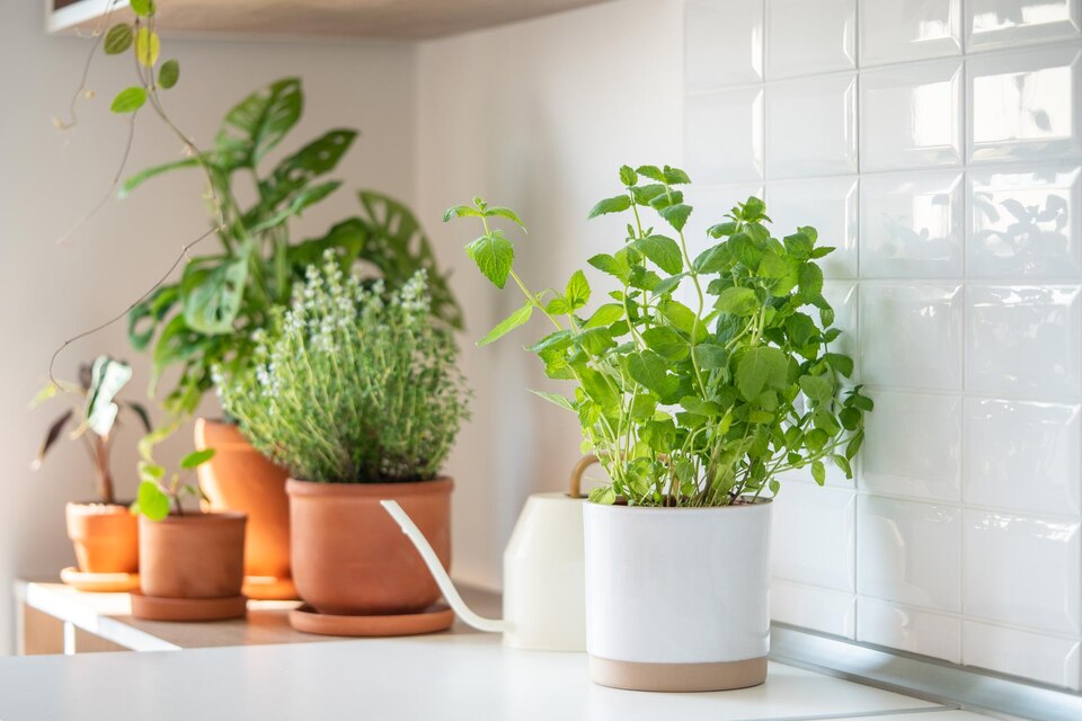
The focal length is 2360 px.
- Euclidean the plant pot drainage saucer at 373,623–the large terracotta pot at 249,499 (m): 0.3
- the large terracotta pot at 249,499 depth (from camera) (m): 2.4
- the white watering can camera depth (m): 2.0
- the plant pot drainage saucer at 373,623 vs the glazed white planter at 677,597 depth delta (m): 0.3
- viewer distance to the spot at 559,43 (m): 2.4
